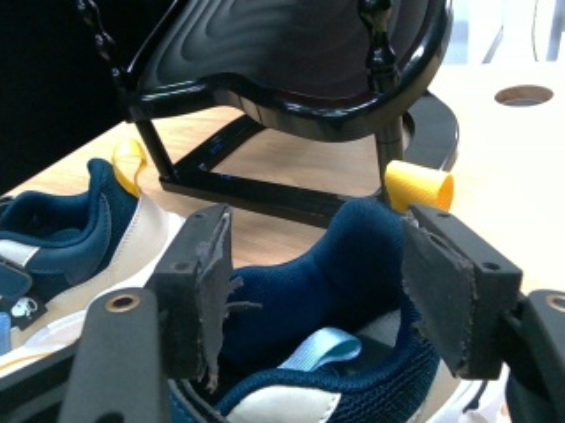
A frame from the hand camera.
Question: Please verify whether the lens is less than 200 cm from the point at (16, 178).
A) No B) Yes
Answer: B

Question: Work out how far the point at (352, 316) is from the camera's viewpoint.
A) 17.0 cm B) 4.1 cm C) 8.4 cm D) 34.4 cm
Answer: A

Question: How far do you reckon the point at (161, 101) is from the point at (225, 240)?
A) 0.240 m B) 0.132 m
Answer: A

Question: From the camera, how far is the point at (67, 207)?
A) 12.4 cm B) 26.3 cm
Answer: B

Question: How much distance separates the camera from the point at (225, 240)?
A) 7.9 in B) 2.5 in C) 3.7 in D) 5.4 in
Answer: C

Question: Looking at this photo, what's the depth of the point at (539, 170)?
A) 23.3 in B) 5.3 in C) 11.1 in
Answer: C

